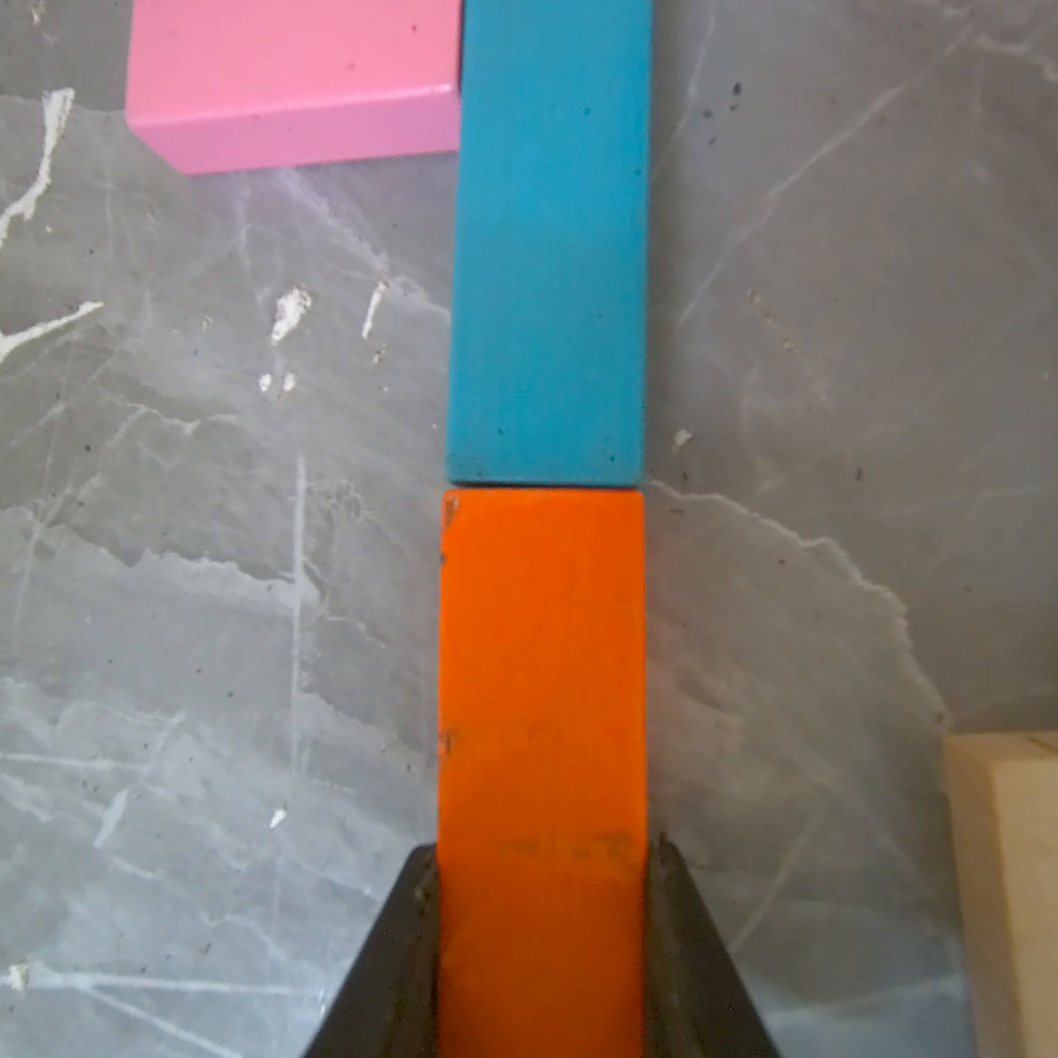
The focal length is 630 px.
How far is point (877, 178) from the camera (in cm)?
9.9
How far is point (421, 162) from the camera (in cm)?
11.5
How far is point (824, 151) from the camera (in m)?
0.101
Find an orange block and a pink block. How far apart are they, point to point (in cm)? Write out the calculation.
Orange block: at (540, 683), depth ≈ 8.5 cm
Pink block: at (296, 57), depth ≈ 10.3 cm
Offset across the image ≈ 9.9 cm
Depth offset = 10.3 - 8.5 = 1.8 cm
Straight-line distance = √(offset across the image² + depth offset²) = √(9.9² + 1.8²) = 10.1 cm
